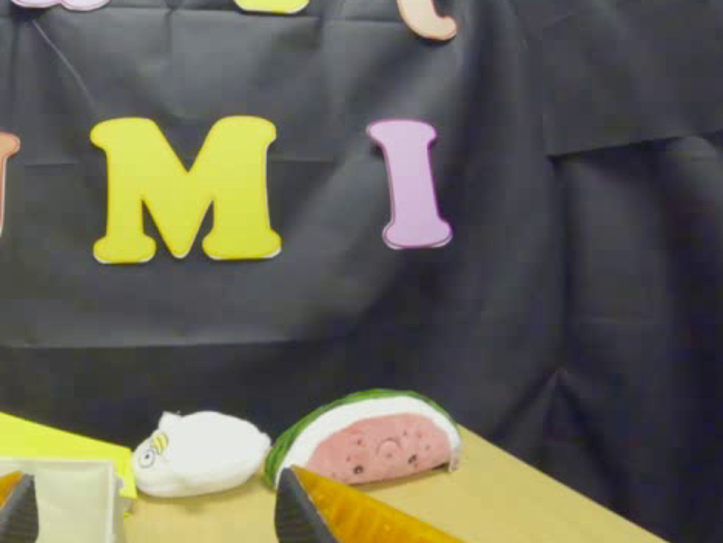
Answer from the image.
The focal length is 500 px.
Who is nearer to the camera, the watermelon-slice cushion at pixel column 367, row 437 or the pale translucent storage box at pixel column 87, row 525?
pale translucent storage box
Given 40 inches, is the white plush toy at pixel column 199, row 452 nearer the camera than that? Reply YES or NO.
YES
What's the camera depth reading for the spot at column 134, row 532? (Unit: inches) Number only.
17.8
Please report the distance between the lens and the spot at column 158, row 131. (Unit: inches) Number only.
32.7
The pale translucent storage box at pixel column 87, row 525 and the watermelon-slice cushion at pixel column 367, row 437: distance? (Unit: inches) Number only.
15.5
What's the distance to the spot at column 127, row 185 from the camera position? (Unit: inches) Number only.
31.7
